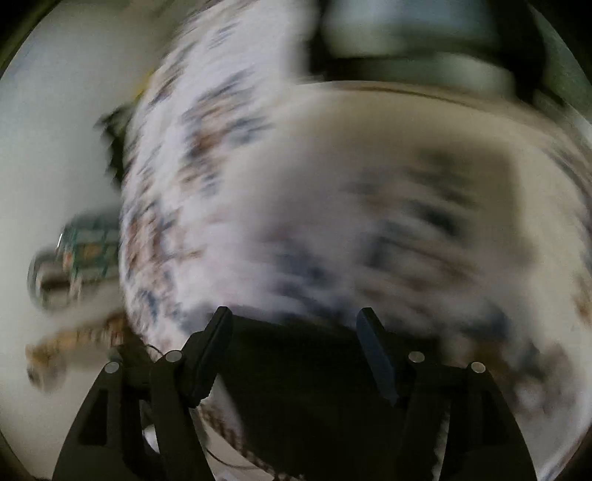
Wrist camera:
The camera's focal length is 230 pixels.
> Now find how far the spot at x=441, y=101 is from the spot at x=140, y=396. (in millimetres) Answer in a sentence.
It comes to 252 mm.
> Could you estimate how far the spot at x=142, y=132 is from the camera (millimetres)? Tell me briefly.
Maybe 495 mm.
> Distance of the spot at x=133, y=177 relative to the spot at x=402, y=383 (millimetres)? Answer in a sentence.
That's roughly 748 mm.
> Looking at this photo, is the spot at x=133, y=177 or the spot at x=398, y=399 farther from where the picture was taken? Answer in a sentence.
The spot at x=133, y=177 is further.
> Which sits further from the lens, the spot at x=140, y=396 or the spot at x=441, y=101? Answer in a sentence.
That's the spot at x=441, y=101.
